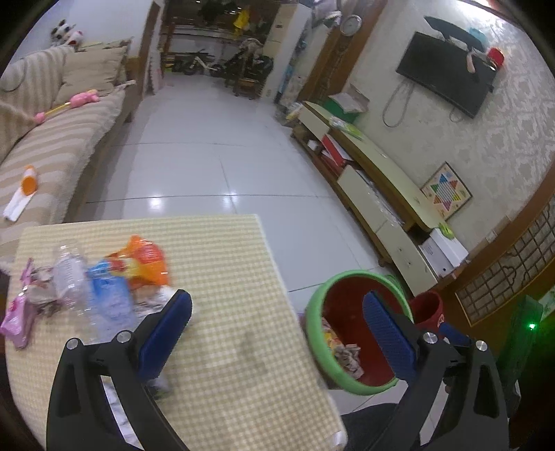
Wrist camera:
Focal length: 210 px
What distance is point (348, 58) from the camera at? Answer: 150.1 cm.
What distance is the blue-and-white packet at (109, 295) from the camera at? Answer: 15.8 cm.
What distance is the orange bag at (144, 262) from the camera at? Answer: 25.7 cm.
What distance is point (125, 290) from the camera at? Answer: 17.7 cm.
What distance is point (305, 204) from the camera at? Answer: 131.1 cm.
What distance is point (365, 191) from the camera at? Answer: 124.5 cm.
